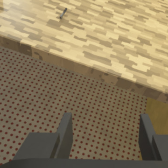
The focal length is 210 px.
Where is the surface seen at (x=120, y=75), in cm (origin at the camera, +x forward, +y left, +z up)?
(38.7, -6.9, 1.6)

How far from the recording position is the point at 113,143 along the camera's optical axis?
0.993 metres

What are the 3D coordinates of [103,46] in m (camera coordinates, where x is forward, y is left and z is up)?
(0.430, -0.040, 0.078)

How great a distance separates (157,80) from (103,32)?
0.523 feet

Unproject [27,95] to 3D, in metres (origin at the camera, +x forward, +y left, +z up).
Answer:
(1.089, 0.288, -0.058)

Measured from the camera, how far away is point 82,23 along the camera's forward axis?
1.532 feet

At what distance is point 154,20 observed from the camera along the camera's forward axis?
1.727ft

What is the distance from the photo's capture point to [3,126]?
96.9 cm

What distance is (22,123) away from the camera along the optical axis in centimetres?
99.0

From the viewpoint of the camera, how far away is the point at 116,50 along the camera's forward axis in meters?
0.430

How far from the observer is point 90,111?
42.73 inches

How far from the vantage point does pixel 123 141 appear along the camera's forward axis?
1008 mm

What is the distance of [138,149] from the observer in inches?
39.21
